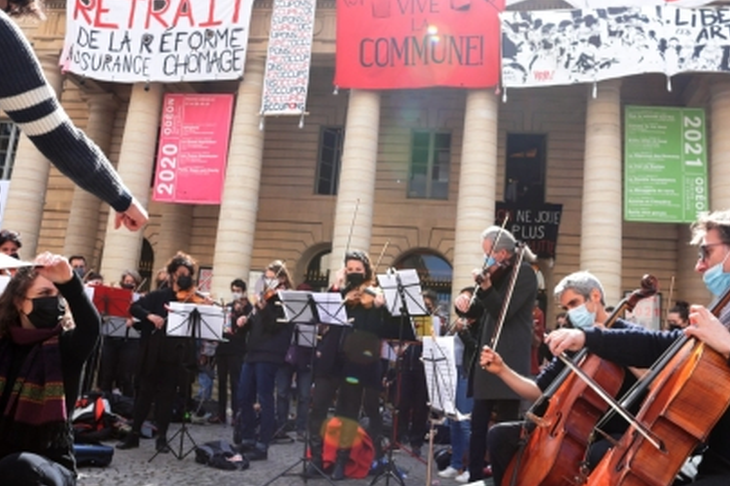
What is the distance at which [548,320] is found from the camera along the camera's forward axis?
19296mm

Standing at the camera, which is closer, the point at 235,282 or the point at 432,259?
the point at 235,282

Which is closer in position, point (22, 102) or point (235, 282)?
point (22, 102)

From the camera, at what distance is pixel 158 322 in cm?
790

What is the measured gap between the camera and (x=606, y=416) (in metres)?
3.38

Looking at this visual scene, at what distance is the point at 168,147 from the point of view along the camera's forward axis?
706 inches

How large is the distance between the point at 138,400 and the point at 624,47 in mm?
13089

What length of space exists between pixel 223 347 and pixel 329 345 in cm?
456

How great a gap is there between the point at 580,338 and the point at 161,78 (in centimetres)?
1631

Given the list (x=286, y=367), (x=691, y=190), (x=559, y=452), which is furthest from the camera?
(x=691, y=190)

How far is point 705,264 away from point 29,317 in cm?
341

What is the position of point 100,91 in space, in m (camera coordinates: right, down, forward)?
(-8.67, -4.97, 21.77)

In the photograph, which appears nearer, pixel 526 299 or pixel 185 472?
pixel 526 299

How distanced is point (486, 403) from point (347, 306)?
2.21 metres

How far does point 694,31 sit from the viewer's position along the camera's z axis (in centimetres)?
1494

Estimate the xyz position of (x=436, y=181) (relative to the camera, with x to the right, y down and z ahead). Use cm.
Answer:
(234, -201, 2139)

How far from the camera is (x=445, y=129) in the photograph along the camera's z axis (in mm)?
21280

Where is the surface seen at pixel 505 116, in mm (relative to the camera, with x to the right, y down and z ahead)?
(4525, -4076, 21044)

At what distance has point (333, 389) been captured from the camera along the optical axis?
7512mm

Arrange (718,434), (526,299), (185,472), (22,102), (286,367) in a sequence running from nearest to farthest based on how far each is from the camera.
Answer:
(22,102) < (718,434) < (526,299) < (185,472) < (286,367)

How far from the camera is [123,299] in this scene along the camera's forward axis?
1023 cm

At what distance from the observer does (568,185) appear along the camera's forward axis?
20.5 meters

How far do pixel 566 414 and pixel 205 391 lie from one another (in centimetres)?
1061
